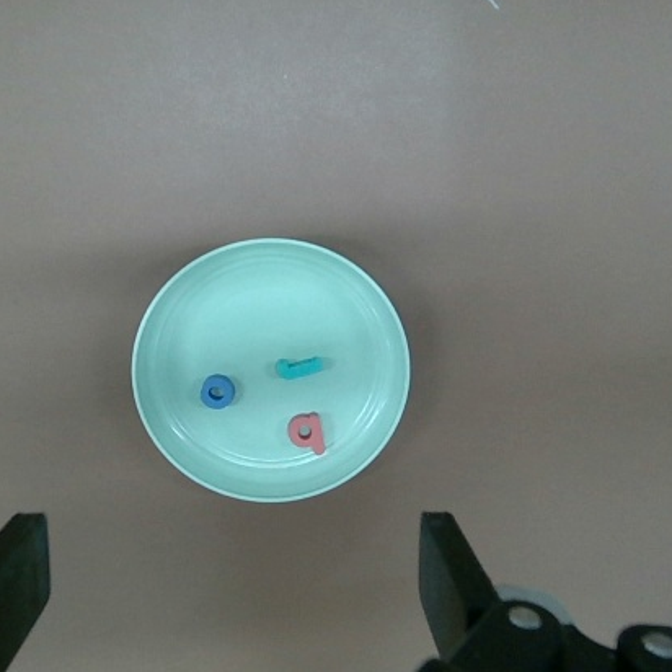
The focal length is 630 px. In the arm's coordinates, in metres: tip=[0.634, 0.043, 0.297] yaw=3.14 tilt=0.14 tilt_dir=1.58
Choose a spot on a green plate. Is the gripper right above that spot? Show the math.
Green plate: pixel (181, 313)
Spot straight below the gripper: (260, 278)
Error right in the picture ~ -0.057 m
Error up in the picture ~ -0.023 m
Picture right, in the arm's axes = (cos(yaw), sin(yaw)) = (cos(3.14), sin(3.14)) = (-1.000, 0.002)
Picture up, in the arm's axes = (-sin(yaw), cos(yaw)) = (-0.002, -1.000)
Move = error right * picture right + error up * picture up = -0.057 * (-1.000, 0.002) + (-0.023) * (-0.002, -1.000) = (0.057, 0.023) m
New position = tip + move = (0.634, 0.043) + (0.057, 0.023) = (0.691, 0.066) m
Distance to move = sqrt(0.057**2 + 0.023**2) = 0.061 m
Lined up (within 0.02 m)? 0.061 >= 0.02, so no
